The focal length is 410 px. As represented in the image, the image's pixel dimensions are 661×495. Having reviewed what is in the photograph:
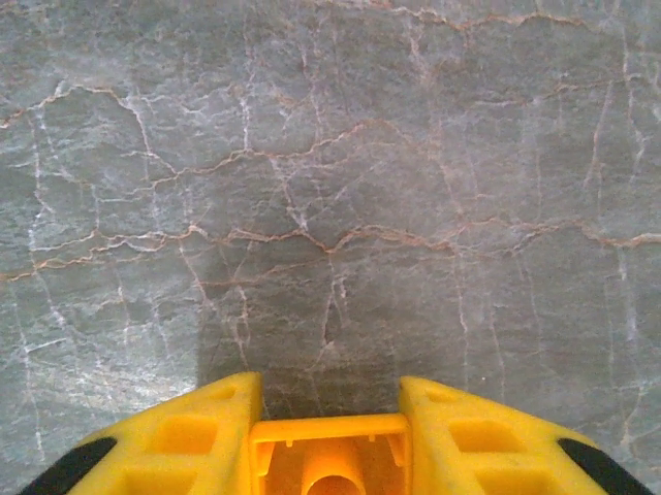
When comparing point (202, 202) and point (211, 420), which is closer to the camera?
point (211, 420)

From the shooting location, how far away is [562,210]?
101 millimetres

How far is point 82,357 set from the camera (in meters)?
0.096

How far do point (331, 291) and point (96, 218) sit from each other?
0.058 meters

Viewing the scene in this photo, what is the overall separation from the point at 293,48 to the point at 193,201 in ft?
0.142

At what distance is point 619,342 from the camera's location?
0.104 meters

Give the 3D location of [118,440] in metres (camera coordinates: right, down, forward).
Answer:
(-0.034, 0.031, 0.063)

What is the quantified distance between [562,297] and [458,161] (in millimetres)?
44

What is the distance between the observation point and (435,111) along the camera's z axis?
0.098 meters

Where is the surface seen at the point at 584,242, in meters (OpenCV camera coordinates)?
(0.063, 0.000, 0.102)

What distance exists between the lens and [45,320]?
9.5cm

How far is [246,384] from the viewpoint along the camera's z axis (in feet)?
0.278

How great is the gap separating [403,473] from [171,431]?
0.043 meters

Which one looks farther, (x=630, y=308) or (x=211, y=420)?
(x=630, y=308)

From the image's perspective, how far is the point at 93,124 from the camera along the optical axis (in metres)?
0.094

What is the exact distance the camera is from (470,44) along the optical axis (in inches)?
3.85

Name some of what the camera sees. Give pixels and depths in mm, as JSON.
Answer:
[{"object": "yellow-orange lego", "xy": [331, 454], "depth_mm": 85}]

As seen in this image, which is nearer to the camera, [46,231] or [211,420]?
[211,420]
